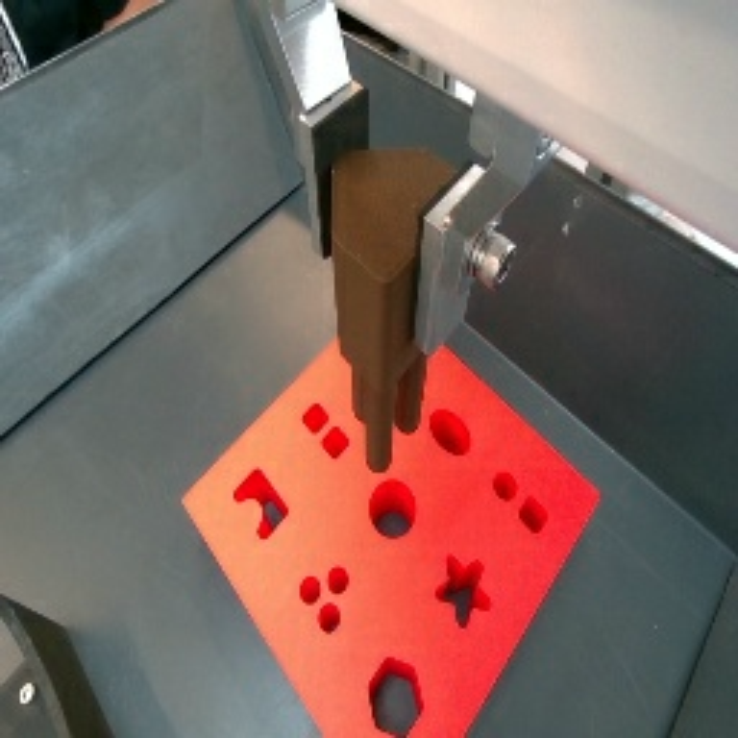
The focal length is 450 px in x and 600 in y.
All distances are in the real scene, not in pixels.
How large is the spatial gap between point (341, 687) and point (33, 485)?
1.059 ft

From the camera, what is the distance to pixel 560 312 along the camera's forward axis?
1.245 ft

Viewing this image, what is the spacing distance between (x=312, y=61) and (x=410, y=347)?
68mm

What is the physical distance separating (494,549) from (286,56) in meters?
0.280

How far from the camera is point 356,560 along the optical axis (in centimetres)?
32.0

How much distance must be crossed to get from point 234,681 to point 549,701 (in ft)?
0.751

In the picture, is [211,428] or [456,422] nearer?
[456,422]

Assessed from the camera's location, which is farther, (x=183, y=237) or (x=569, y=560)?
(x=183, y=237)

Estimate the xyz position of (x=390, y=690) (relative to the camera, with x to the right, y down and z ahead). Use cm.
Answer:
(2.1, 17.3, 32.0)

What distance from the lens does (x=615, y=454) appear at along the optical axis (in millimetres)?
400

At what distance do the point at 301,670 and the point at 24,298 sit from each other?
0.380 meters

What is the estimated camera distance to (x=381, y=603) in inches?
12.04

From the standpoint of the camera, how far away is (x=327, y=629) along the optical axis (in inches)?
12.56

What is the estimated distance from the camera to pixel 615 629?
1.107ft

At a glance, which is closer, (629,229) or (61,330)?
(629,229)

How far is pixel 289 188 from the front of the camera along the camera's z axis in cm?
57.1

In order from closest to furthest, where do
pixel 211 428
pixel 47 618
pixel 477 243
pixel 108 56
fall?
1. pixel 477 243
2. pixel 47 618
3. pixel 211 428
4. pixel 108 56

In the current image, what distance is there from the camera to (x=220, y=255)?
533 millimetres

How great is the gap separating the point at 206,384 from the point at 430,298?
37.4cm

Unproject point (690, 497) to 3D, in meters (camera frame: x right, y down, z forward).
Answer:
(0.271, 0.079, 0.366)

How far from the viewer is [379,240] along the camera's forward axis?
4.78 inches

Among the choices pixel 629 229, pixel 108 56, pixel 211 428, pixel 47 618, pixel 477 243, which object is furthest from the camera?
pixel 108 56

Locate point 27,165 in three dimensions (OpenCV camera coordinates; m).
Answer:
(-0.321, -0.147, 0.429)
